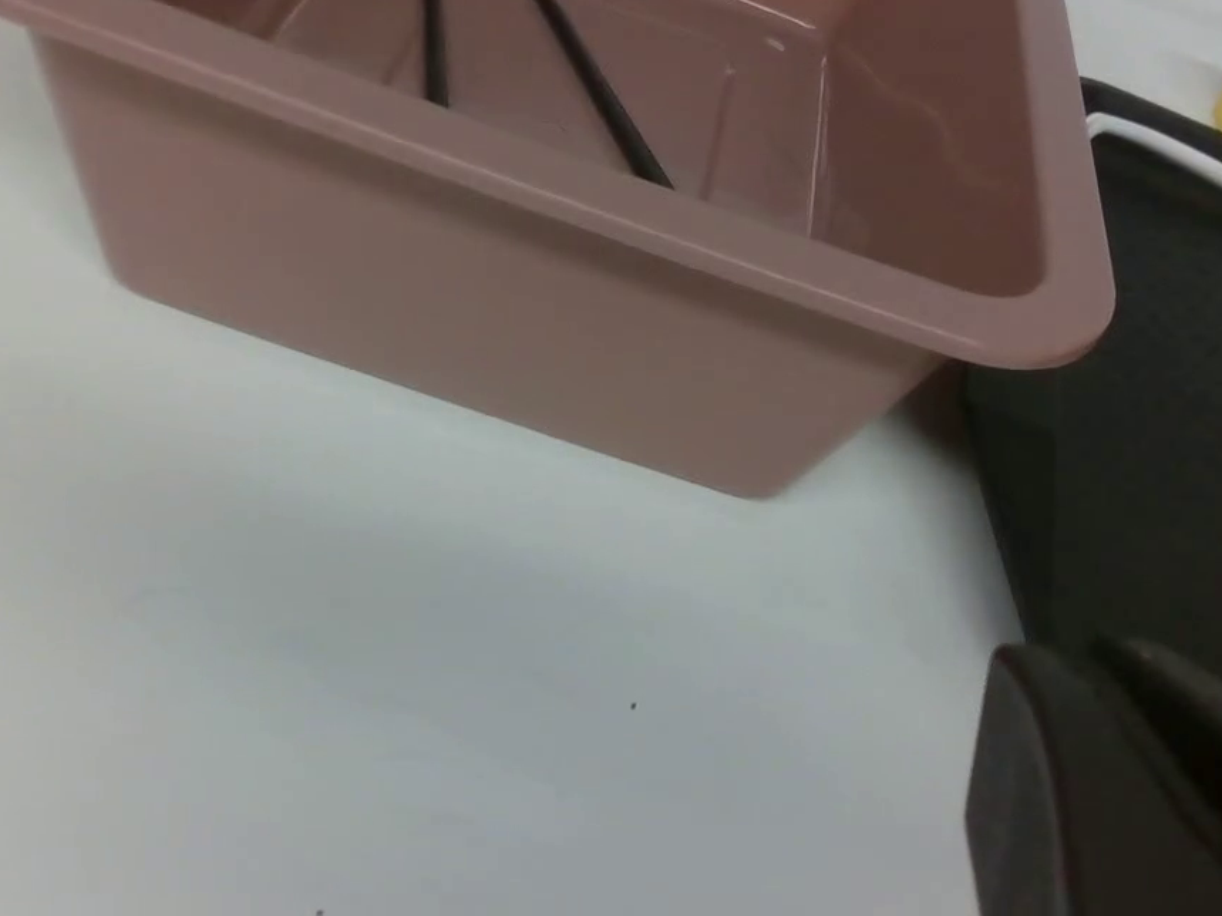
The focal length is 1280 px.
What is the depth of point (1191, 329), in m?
0.404
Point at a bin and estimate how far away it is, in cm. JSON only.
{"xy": [694, 320], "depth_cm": 24.3}
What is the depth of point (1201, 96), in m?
0.538
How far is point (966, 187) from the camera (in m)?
0.295
